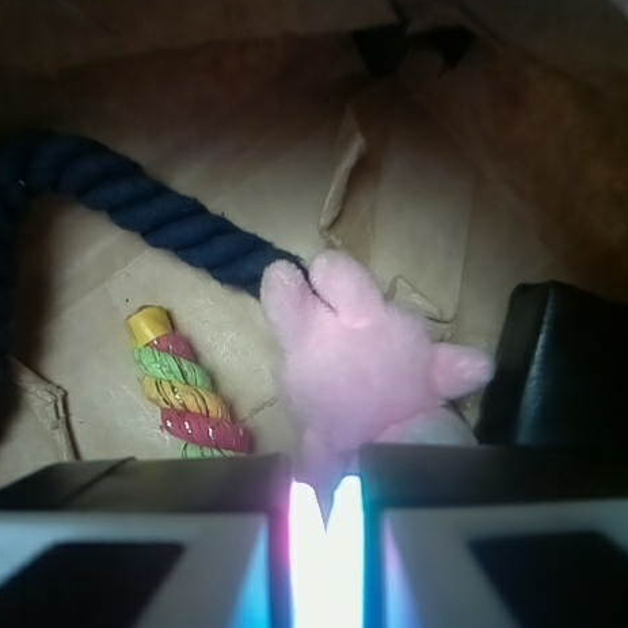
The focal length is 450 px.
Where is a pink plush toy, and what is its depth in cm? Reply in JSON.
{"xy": [366, 377], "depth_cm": 10.7}
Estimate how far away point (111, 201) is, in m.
0.128
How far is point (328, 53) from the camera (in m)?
0.133
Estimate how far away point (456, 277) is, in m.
0.133
